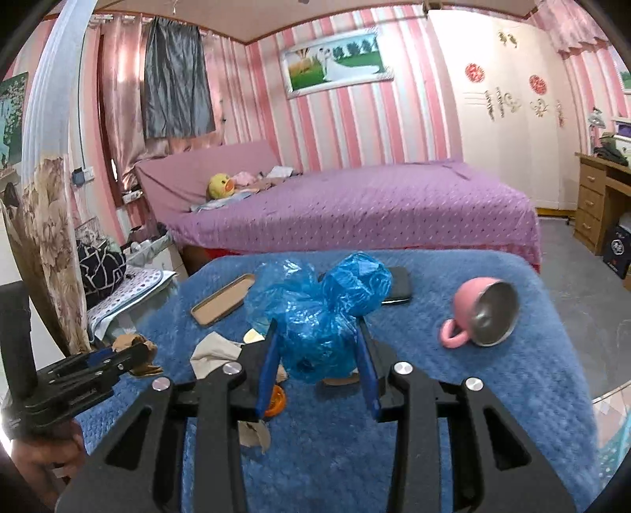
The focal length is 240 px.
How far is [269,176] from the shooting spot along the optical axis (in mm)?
2715

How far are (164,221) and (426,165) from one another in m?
2.21

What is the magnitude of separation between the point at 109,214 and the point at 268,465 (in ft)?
5.93

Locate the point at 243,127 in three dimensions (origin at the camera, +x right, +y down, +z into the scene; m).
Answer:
(-0.886, -1.621, 2.578)

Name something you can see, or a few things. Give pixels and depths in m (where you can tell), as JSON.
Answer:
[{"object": "orange cap", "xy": [275, 401]}, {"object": "tipped pink mug", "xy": [483, 314], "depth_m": 0.254}, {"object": "wooden desk", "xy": [599, 197]}, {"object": "crumpled blue plastic bag", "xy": [315, 312], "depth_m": 0.117}]

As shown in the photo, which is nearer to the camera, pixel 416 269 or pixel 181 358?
pixel 181 358

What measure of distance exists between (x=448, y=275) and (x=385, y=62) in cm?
289.7

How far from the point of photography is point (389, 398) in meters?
0.07

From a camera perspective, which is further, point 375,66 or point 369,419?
point 375,66

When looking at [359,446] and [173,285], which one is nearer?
[359,446]

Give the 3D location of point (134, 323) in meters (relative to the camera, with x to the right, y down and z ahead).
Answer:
(-0.611, 0.215, 0.631)

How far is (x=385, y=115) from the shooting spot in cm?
237.6

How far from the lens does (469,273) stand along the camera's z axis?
352 millimetres

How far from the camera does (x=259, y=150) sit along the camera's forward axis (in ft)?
9.00

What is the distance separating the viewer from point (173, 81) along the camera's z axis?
4.401ft

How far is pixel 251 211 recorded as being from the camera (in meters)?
1.28

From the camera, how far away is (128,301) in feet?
1.98

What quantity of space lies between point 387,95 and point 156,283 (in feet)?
9.35
